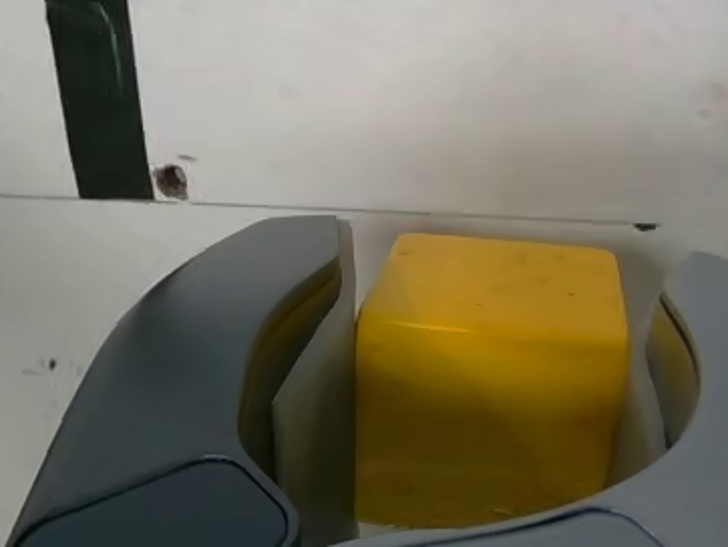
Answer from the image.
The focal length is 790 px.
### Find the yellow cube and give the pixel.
(x=491, y=375)

